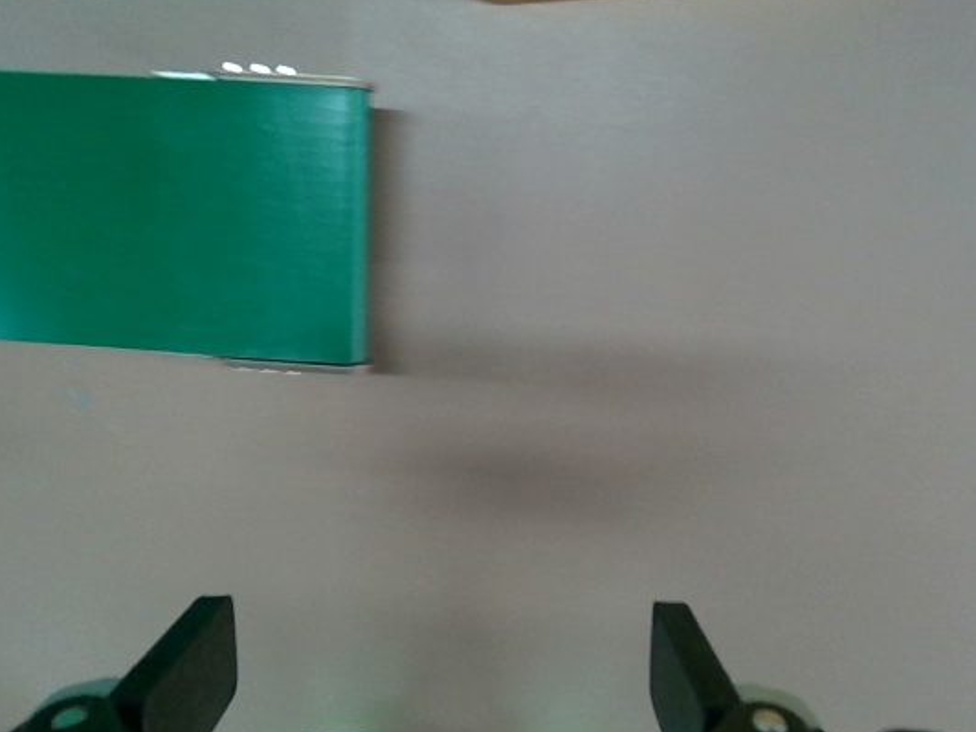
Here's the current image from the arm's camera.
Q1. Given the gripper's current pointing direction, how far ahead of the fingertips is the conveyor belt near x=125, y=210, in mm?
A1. 241 mm.

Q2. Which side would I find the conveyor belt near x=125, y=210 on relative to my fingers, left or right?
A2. Left.

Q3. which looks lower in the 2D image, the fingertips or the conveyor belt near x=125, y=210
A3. The fingertips.

